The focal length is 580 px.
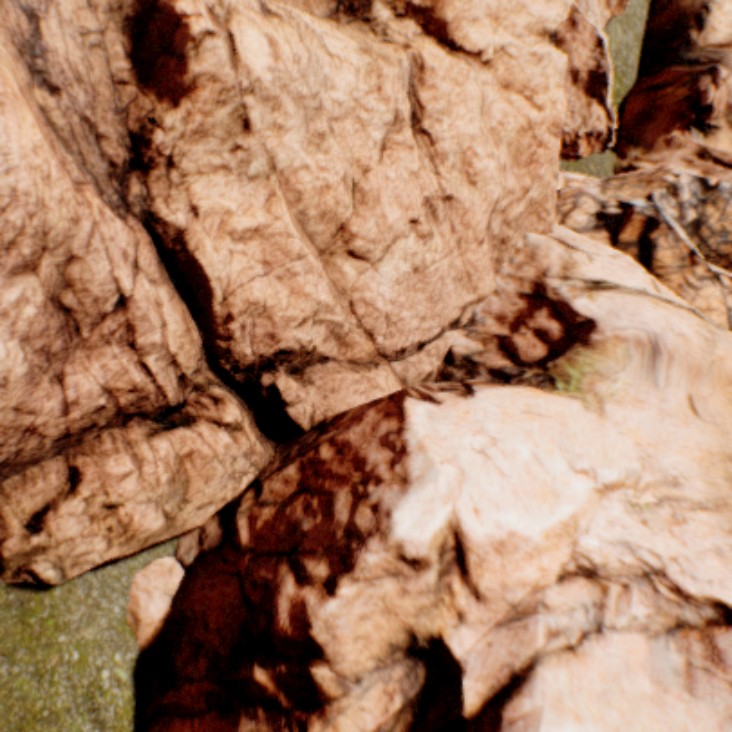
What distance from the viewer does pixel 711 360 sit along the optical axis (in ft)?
27.5

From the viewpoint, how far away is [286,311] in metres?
6.96

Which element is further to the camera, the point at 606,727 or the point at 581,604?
the point at 581,604

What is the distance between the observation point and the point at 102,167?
6035mm

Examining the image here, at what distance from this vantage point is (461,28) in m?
7.64

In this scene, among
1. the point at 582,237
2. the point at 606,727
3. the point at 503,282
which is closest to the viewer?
the point at 606,727

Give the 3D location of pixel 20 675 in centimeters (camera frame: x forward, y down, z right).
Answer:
(557, 314, -352)

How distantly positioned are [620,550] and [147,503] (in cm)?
499

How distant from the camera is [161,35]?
19.6ft

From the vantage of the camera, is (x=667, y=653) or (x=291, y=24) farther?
(x=291, y=24)

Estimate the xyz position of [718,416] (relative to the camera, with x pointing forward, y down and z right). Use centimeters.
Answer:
(818, 67, 461)

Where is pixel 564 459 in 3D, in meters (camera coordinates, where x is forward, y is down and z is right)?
(6.53, 1.02, 2.11)

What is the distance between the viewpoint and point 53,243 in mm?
5251

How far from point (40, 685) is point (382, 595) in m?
3.69

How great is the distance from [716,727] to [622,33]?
1190 centimetres

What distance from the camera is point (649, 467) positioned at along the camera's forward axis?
707 centimetres

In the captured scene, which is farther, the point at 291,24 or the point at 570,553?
the point at 291,24

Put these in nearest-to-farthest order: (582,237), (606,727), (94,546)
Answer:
(606,727) < (94,546) < (582,237)

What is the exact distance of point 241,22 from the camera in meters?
6.12

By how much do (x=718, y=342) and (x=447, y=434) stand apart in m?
4.75

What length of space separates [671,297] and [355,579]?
645cm

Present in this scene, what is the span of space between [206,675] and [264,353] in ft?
11.6

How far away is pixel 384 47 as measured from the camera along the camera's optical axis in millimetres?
7183
